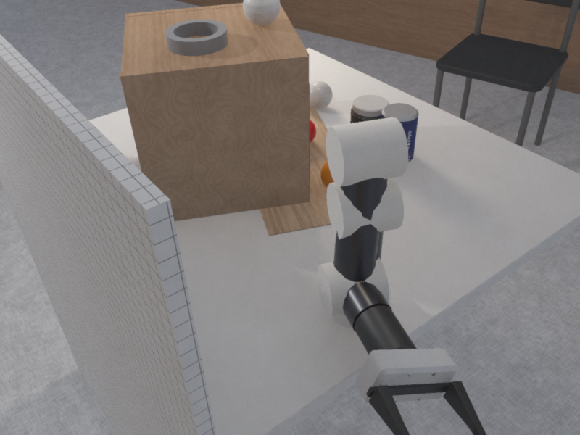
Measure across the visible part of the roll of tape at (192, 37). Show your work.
Real size ≈ 10.2 cm
Edge pixels: (165, 37), (228, 37)
Size in the image = 228 - 165 = 63 px
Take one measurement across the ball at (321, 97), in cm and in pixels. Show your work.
Real size ≈ 6.4 cm
Edge pixels: (321, 81), (321, 109)
Size in the image = 109 - 81 = 28 px
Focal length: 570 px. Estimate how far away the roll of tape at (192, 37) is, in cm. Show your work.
Depth = focal length · real size / size in the image = 570 · 10.2 / 63 = 92.3 cm
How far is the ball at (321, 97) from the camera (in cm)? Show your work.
Depth = focal length · real size / size in the image = 570 · 6.4 / 28 = 130.3 cm
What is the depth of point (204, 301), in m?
0.914
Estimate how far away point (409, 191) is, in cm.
113.0
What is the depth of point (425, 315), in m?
0.878
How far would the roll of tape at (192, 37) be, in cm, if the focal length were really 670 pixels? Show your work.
Depth = focal length · real size / size in the image = 670 · 10.2 / 63 = 108.5 cm
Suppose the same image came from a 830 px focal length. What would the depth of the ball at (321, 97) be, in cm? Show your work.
Depth = focal length · real size / size in the image = 830 · 6.4 / 28 = 189.7 cm
